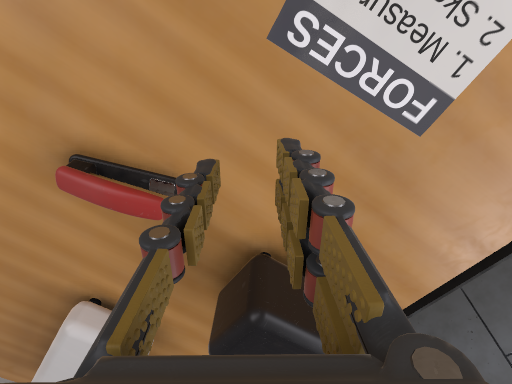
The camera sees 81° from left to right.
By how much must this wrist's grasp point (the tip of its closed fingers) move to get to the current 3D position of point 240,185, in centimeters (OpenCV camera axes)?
(-1.6, -0.6, 23.3)

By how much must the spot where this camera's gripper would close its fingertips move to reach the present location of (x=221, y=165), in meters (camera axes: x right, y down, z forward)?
(-0.040, -0.031, 0.218)

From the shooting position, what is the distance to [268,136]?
0.362 m

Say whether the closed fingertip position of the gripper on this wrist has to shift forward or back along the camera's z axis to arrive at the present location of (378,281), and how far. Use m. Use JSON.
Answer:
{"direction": "back", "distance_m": 0.098}

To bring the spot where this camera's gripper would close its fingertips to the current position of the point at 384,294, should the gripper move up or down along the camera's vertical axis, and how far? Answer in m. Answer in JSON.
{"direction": "down", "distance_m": 0.026}

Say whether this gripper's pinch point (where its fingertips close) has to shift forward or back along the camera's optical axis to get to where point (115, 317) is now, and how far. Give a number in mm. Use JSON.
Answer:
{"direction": "back", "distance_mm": 92}

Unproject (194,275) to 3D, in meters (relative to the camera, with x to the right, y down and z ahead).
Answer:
(-0.104, 0.141, 0.502)

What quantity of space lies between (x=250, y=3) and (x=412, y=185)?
0.289 m

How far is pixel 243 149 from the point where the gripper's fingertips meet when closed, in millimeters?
210

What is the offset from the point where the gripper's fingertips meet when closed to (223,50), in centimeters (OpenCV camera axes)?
(-2.9, -14.6, 14.4)

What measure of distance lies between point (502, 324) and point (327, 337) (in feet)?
4.971

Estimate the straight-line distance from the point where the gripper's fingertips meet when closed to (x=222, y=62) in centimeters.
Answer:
20.5

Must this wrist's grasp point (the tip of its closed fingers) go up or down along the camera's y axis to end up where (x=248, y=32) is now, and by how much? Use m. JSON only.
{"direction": "up", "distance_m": 0.159}

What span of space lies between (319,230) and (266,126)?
26.8 cm

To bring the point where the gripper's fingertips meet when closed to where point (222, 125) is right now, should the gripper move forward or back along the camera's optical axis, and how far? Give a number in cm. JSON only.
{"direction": "forward", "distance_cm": 18.9}

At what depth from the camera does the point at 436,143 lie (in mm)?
355

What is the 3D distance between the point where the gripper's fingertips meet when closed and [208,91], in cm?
20.7

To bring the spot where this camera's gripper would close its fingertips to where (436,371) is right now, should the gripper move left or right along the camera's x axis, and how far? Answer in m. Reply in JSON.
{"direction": "right", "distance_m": 0.035}

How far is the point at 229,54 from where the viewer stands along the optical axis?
315 millimetres

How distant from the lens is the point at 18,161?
0.401 m
